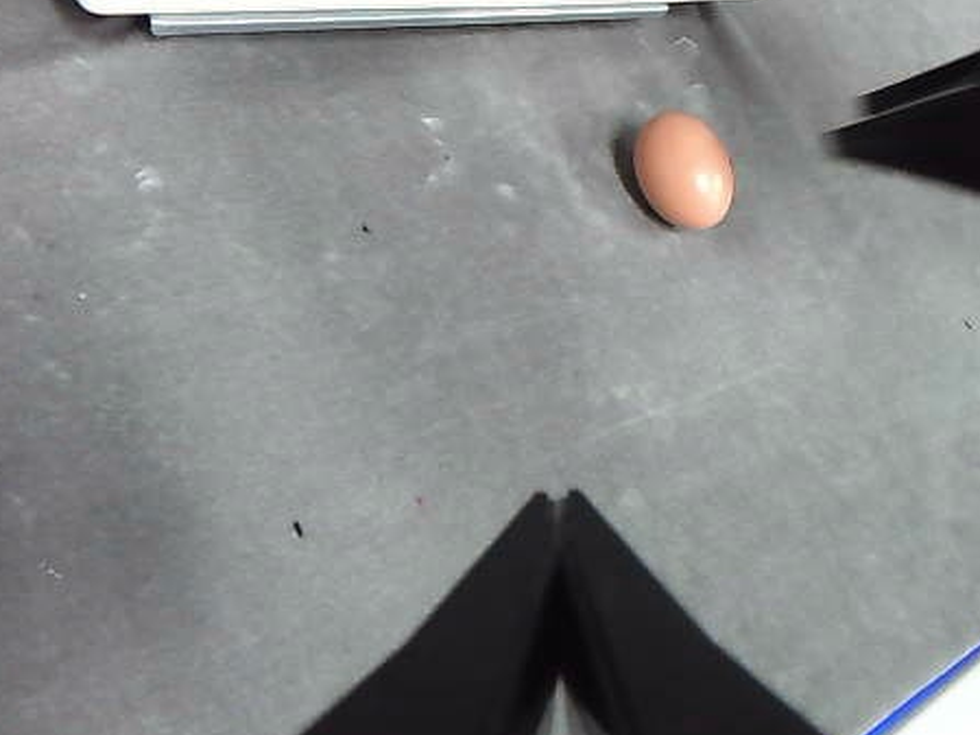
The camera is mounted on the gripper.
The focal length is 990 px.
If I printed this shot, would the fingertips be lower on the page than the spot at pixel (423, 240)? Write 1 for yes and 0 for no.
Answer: 1.
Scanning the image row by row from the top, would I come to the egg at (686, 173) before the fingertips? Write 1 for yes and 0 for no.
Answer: 1.
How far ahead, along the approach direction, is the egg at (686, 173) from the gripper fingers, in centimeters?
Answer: Close to 33.9 cm.
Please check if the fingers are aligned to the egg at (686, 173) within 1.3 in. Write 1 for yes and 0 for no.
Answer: 0
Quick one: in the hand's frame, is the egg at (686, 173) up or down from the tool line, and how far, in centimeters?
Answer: Go 4.2 cm down.
